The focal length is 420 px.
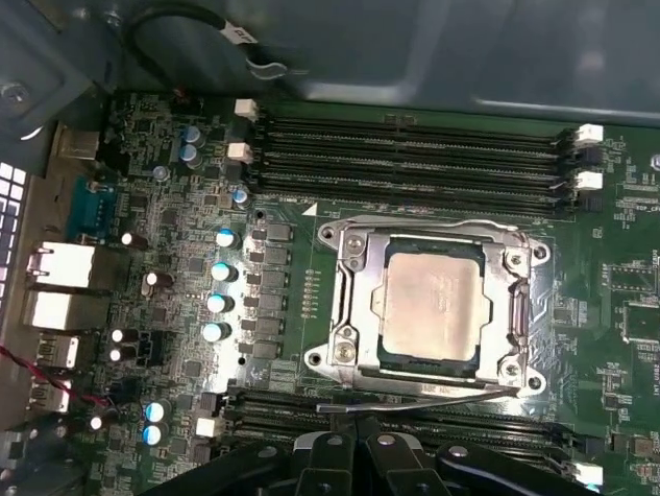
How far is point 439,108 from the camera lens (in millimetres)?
196

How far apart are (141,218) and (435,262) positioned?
138 mm

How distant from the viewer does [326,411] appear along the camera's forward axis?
17.6 centimetres

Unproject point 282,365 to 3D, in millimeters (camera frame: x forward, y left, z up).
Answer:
(182, 21, -52)

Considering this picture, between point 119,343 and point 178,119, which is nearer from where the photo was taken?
point 119,343

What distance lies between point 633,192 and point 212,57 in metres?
0.20

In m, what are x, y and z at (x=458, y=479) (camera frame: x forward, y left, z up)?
(0.105, -0.033, -0.060)

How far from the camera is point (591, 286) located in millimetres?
182

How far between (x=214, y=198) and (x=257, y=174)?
1.05 inches

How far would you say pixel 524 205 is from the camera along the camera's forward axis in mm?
186

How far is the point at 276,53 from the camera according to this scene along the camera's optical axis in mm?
173

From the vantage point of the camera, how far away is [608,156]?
0.19m

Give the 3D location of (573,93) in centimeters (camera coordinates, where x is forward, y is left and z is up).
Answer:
(17.5, -10.4, 6.6)

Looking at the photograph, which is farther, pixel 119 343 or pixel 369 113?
pixel 369 113

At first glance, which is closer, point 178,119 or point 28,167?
point 28,167

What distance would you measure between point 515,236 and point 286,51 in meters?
0.13

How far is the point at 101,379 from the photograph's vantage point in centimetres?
17.9

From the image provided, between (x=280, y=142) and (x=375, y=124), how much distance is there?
0.04 m

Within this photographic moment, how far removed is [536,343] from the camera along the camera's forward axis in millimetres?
179

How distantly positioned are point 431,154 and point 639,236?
0.10 m

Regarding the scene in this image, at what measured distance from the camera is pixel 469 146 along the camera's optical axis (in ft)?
0.63
